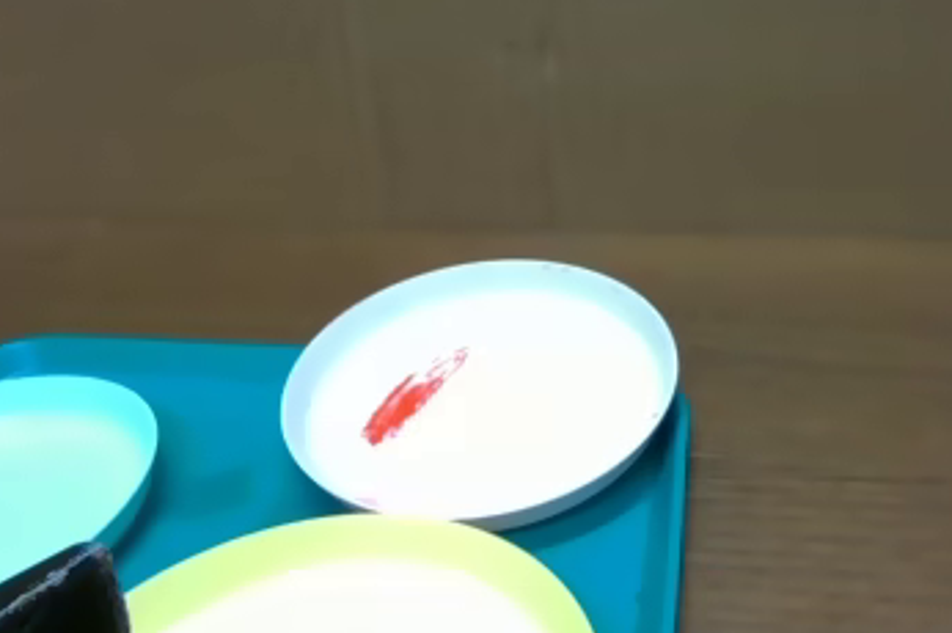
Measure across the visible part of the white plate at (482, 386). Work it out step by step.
Real size ≈ 18.1 cm
Opposite edges: (284, 394), (672, 394)
Apparent size = 672 − 284 = 388 px
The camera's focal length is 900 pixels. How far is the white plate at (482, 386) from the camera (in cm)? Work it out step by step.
Distance from the camera = focal length × real size / apparent size = 900 × 18.1 / 388 = 42.0 cm
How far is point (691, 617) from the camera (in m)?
0.320
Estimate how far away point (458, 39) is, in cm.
62.8
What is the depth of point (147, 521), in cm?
38.5
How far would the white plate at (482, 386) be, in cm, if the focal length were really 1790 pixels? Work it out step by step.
Distance from the camera = focal length × real size / apparent size = 1790 × 18.1 / 388 = 83.5 cm
